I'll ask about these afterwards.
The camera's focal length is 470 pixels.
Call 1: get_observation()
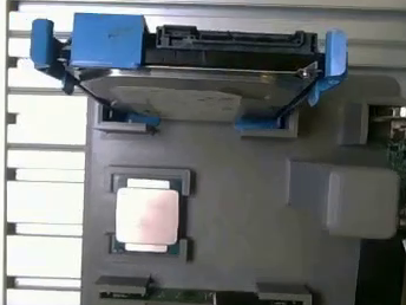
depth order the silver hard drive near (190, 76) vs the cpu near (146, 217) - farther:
The cpu
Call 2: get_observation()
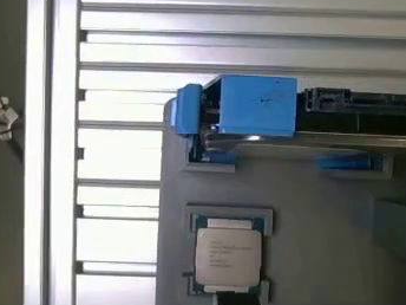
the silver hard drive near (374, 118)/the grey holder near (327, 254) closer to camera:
The silver hard drive
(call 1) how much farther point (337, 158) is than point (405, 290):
2.9 inches
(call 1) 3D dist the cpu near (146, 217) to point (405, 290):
6.4 inches
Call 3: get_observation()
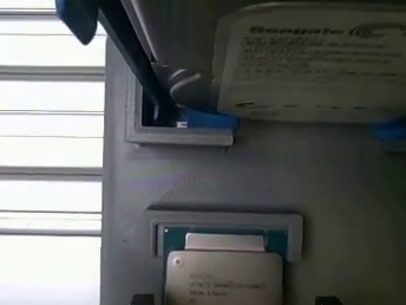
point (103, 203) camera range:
7.0 inches
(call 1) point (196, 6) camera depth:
13.2 inches
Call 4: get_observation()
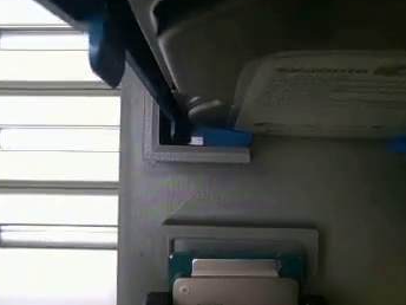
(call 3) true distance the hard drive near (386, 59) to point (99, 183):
5.2 inches
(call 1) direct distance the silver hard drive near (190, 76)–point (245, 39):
1.0 inches
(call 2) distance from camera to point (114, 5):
12.7 inches
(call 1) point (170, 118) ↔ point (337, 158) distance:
4.6 inches
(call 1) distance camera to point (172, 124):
12.8 inches
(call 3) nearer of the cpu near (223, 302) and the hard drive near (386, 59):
The hard drive
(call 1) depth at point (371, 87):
12.9 inches
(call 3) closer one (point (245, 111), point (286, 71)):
Point (286, 71)
